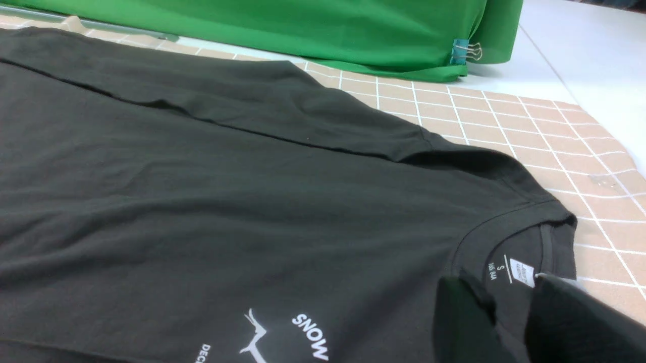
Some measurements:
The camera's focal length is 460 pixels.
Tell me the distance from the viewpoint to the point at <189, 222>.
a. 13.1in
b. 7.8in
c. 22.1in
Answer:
a
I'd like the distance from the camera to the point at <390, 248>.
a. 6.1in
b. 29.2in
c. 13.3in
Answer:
c
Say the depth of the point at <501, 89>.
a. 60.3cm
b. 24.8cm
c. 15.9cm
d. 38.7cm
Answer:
a
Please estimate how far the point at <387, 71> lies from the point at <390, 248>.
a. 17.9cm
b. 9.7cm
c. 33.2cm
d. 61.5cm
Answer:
c
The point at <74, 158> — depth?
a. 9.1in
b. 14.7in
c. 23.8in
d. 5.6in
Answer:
b
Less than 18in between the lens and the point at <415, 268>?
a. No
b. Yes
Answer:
b
